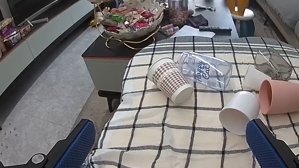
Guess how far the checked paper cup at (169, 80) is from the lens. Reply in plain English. The estimated depth of the checked paper cup at (169, 80) from the camera is 37.7 centimetres.
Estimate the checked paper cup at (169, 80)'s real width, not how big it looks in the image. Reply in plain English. The checked paper cup at (169, 80) is roughly 5.6 centimetres across.
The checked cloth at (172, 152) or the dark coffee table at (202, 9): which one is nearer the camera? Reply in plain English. Checking the checked cloth at (172, 152) against the dark coffee table at (202, 9), the one with less depth is the checked cloth.
